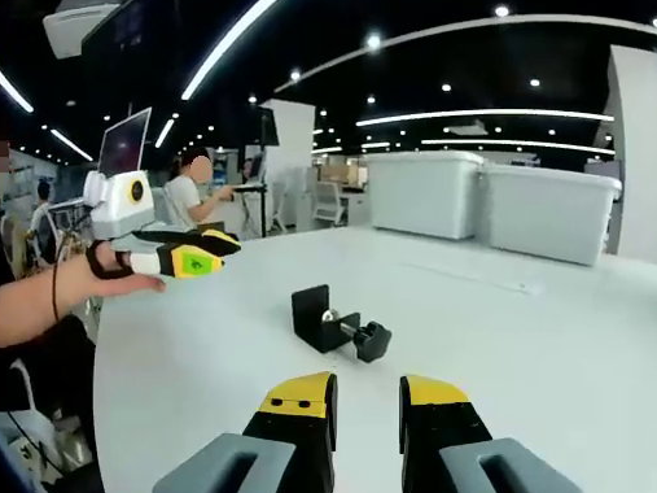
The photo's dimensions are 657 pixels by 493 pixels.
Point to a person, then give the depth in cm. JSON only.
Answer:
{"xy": [193, 190], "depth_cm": 155.8}

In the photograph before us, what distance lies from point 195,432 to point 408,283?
395mm

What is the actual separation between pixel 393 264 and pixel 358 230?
1.409 ft

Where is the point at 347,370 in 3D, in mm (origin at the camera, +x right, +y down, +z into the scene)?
(15, 115, 236)

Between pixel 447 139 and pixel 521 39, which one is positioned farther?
pixel 447 139

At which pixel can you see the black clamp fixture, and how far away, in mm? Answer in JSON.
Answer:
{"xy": [337, 327], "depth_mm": 270}

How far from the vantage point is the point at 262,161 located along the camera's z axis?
190.5cm

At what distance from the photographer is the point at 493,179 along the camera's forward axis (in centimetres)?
63.6

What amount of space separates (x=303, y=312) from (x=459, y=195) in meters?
0.647

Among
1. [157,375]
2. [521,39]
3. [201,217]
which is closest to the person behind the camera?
[157,375]

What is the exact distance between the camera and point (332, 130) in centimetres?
521.4

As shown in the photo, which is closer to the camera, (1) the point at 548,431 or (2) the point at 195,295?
(1) the point at 548,431

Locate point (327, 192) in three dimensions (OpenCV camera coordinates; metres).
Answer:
(-0.024, -0.703, 3.548)

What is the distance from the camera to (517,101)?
3.585 m

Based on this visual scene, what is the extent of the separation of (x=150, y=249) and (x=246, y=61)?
4.361 metres

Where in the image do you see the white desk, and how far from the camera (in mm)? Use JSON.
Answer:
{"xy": [529, 370], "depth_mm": 192}

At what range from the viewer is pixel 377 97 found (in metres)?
4.733

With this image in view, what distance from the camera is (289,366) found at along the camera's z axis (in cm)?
24.3

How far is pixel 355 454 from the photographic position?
14.1 centimetres

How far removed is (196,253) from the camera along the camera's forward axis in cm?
23.0
